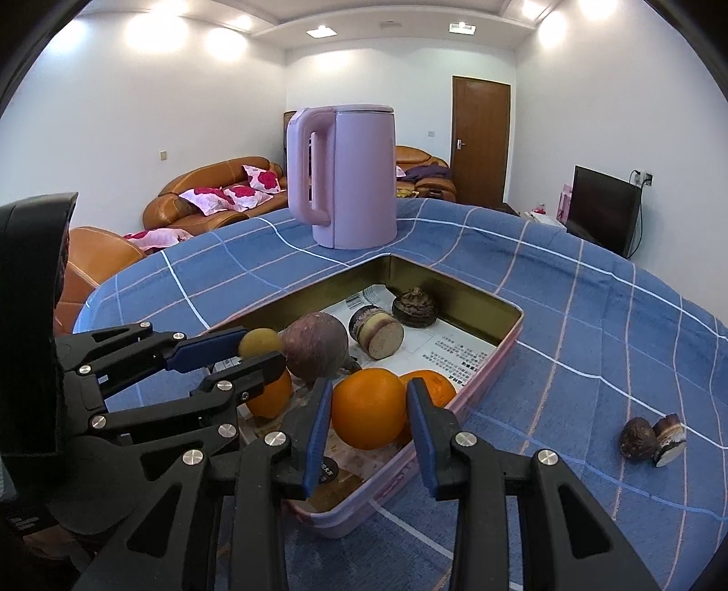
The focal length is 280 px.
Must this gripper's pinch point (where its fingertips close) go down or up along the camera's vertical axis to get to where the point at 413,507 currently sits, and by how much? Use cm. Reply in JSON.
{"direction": "down", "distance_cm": 6.8}

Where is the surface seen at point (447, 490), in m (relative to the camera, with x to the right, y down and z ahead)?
(0.022, 0.049, 0.063)

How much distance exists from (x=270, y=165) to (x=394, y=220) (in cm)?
342.8

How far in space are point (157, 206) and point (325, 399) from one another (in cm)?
253.5

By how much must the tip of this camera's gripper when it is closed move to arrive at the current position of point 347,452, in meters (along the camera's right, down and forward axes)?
(-0.012, 0.046, 0.022)

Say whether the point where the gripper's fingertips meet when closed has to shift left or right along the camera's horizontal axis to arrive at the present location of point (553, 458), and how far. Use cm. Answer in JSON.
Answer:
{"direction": "right", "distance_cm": 5.3}

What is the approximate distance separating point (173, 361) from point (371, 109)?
35.9 cm

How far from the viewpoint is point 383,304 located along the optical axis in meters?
0.276

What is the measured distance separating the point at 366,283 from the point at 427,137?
13.534 ft

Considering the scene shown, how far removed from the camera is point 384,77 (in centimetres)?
299.9

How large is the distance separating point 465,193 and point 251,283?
421.4 cm

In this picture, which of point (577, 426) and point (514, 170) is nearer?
point (577, 426)

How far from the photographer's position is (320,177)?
1.138 feet

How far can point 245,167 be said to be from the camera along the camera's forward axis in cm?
262.1

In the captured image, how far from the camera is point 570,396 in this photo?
0.559 feet

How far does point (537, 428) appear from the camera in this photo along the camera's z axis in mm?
153

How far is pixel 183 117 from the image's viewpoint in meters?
1.844

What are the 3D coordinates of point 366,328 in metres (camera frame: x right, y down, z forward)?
(0.000, 0.012, 0.204)

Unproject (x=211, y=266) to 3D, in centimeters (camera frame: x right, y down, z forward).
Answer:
(-21.7, -6.6, 34.6)

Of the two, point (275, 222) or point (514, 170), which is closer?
point (275, 222)

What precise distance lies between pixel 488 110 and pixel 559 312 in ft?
14.070

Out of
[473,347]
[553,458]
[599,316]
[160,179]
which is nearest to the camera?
[553,458]

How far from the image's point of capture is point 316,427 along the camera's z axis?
0.084 meters

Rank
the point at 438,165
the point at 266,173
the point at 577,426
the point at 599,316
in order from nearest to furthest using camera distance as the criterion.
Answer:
the point at 577,426 → the point at 599,316 → the point at 266,173 → the point at 438,165

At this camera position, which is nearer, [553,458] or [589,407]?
[553,458]

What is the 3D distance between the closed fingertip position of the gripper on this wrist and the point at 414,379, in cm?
2.6

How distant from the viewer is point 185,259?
343 millimetres
